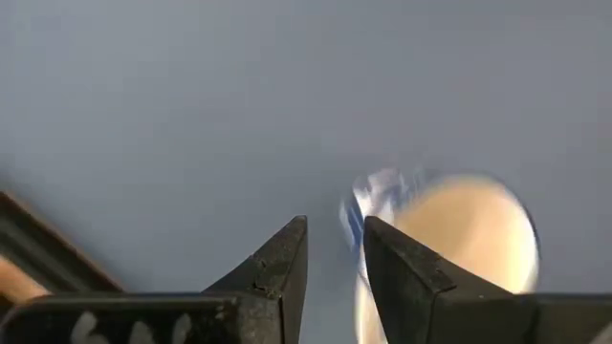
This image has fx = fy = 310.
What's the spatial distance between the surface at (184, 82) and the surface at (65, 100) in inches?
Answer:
3.3 inches.
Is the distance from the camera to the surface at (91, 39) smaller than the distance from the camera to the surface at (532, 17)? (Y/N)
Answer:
Y.
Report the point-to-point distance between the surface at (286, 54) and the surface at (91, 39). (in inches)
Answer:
5.4 inches.
